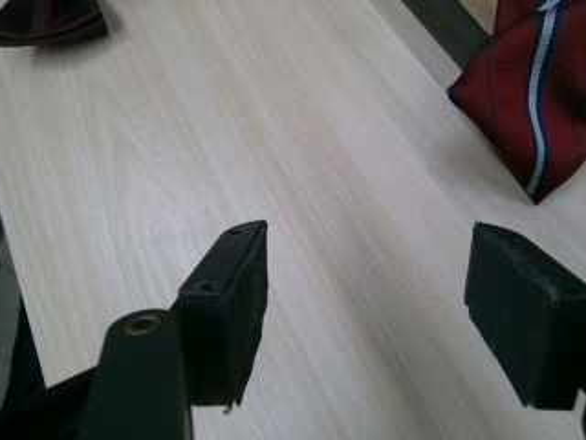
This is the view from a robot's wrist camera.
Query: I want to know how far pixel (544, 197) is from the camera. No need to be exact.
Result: 15 cm
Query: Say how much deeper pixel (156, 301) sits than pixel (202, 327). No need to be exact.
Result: 11 cm
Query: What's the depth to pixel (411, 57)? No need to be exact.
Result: 18 cm
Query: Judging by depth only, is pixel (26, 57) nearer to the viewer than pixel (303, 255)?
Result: No
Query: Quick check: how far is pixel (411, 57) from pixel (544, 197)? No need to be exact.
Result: 9 cm
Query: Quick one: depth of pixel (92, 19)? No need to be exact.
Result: 22 cm
